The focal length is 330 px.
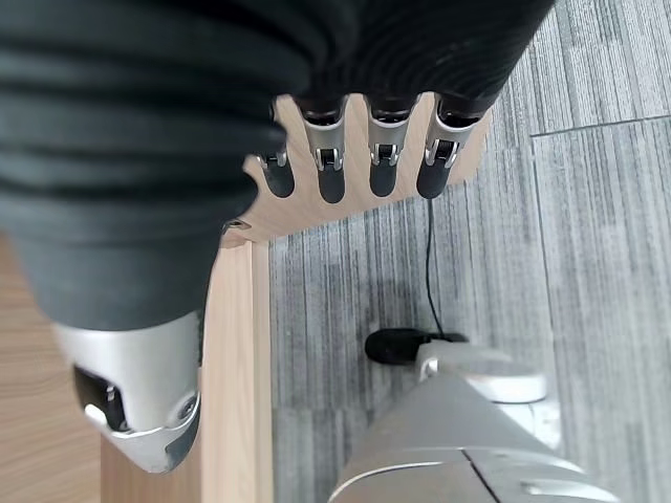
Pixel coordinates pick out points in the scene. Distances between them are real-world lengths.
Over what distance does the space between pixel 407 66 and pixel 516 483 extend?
0.158 meters

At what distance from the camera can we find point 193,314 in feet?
0.234

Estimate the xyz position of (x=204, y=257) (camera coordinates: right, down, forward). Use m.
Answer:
(-0.022, -0.002, 0.064)

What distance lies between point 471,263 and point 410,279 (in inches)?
4.20

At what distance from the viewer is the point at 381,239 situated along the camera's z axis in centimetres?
62.8

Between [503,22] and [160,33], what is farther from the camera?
[503,22]

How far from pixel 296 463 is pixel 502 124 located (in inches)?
28.73

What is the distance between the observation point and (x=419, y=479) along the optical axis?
150mm

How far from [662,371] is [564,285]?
0.601ft

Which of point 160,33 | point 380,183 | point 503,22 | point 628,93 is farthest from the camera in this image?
point 628,93

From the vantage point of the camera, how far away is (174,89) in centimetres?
4.4

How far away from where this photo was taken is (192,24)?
39mm

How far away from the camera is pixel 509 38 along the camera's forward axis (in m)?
0.064

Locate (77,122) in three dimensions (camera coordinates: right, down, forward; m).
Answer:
(-0.030, -0.019, 0.042)

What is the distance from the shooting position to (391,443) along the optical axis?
0.196 m

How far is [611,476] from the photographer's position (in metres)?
0.497

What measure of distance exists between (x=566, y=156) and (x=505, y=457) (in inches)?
23.08

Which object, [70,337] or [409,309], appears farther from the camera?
[409,309]

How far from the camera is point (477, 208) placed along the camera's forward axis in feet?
1.921

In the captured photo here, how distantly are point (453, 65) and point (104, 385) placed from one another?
0.098 m

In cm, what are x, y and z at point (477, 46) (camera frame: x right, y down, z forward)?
(3.1, -4.4, 6.4)

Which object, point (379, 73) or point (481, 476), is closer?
point (379, 73)

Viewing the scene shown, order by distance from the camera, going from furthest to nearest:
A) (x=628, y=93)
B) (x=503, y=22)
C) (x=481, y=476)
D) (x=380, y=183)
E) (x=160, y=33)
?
(x=628, y=93)
(x=380, y=183)
(x=481, y=476)
(x=503, y=22)
(x=160, y=33)
